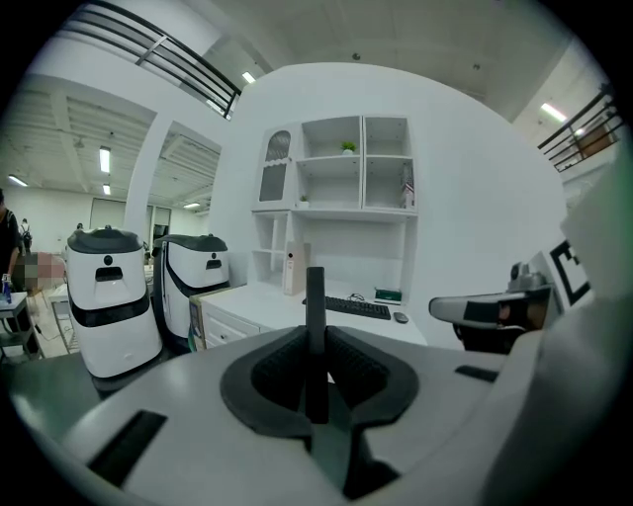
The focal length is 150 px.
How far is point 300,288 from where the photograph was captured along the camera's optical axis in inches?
37.21

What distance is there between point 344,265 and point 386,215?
17.54 inches

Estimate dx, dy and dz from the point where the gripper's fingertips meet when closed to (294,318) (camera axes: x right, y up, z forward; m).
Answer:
(-0.093, -0.219, 0.471)

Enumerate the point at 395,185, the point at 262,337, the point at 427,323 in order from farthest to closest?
the point at 395,185 > the point at 427,323 > the point at 262,337

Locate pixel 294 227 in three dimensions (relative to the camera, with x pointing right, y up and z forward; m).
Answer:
(-0.129, 0.157, 0.919)

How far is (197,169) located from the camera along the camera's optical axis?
2.415 meters

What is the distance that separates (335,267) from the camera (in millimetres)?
1062

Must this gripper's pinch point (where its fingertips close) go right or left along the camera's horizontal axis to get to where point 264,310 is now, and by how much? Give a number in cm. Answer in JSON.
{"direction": "left", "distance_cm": 23.2}

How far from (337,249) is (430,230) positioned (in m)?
0.598

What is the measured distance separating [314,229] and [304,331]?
3.363 ft

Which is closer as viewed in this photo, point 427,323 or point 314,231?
point 427,323

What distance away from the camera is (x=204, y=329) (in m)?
0.639

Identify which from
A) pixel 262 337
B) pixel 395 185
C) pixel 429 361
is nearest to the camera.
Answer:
pixel 429 361

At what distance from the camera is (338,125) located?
81.4cm

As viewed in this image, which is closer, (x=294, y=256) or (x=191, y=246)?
(x=294, y=256)

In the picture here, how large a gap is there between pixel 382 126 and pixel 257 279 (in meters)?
1.353

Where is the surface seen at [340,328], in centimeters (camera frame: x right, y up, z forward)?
(1.9, -5.5, 10.0)

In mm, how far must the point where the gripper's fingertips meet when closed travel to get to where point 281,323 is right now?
493

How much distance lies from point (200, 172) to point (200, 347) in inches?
134.58

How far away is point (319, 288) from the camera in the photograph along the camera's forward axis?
0.118m

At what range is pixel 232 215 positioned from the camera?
4.956ft

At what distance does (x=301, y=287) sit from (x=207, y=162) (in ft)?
10.093

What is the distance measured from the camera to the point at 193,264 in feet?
3.192

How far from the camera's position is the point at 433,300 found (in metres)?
0.143

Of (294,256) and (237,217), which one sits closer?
(294,256)

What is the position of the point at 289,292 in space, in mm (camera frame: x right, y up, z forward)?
(-151, -232, 854)

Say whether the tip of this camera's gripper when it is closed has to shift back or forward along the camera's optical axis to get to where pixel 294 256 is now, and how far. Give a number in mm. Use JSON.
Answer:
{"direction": "forward", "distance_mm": 731}
